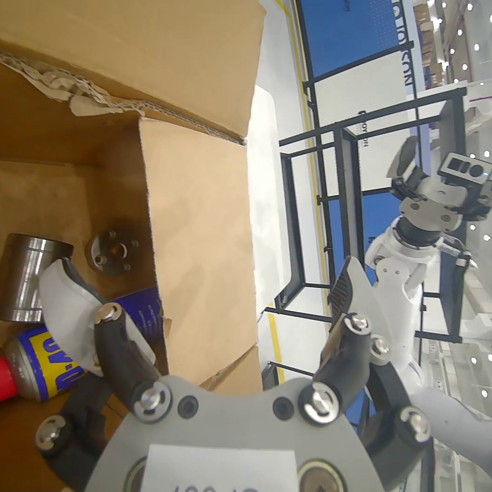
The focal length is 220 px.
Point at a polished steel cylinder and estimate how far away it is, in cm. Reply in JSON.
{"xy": [26, 279], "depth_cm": 17.4}
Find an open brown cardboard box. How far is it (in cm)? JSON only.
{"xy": [194, 210], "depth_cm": 18.7}
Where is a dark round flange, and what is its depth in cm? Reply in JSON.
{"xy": [112, 252], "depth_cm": 26.2}
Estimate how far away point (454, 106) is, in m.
0.572
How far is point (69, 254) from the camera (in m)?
0.202
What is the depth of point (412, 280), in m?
0.385
